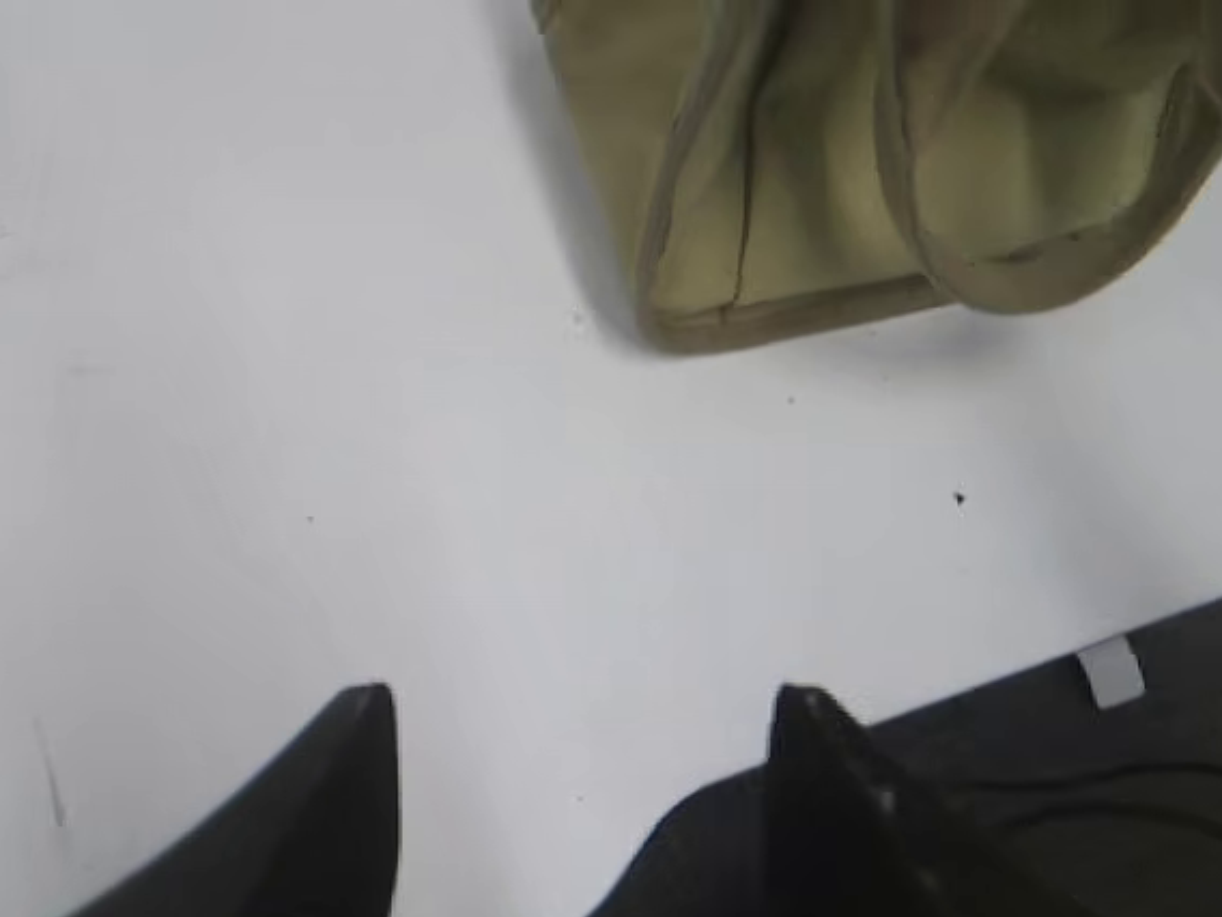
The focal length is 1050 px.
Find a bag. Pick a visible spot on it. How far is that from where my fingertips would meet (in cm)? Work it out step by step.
Where the fingertips would meet: at (585, 794), depth ≈ 12.0 cm
Bag: at (812, 166), depth ≈ 36.3 cm
Ahead = object depth − fingertip depth = 36.3 − 12.0 = 24.3 cm
Right of the fingertips ≈ 8.3 cm
Down from the fingertips ≈ -14.3 cm
Total distance = √(ahead² + right² + down²) = √(24.3² + 8.3² + (-14.3)²) = 29.4 cm
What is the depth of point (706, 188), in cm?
33.4
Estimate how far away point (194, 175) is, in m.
0.392
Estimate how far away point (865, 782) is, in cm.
9.4
